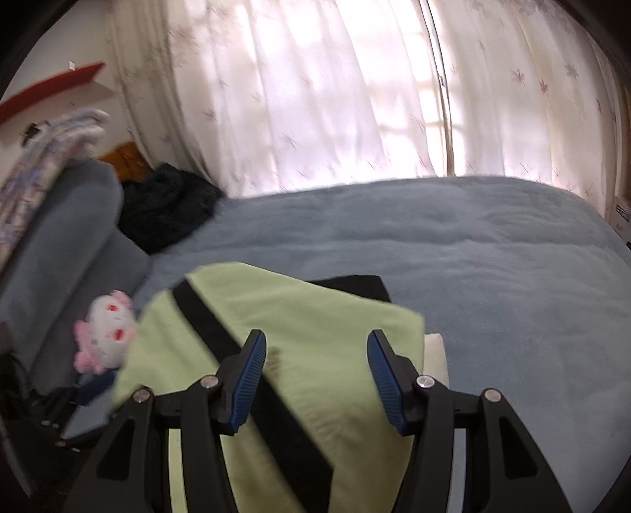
Let me know how far beyond point x=473, y=259 point x=266, y=117 sits along the viewing direction.
Answer: about 37.5 cm
Depth reading at point x=378, y=153?
Answer: about 75.6 cm
Estimate the real-world distance between point x=421, y=314 and point x=193, y=235.
Answer: about 75.7 cm
Need the closer of point x=421, y=314 and point x=478, y=202 to the camera.
Answer: point x=421, y=314
Does point x=251, y=233 lie farther from the camera than point x=193, y=235?
Answer: no
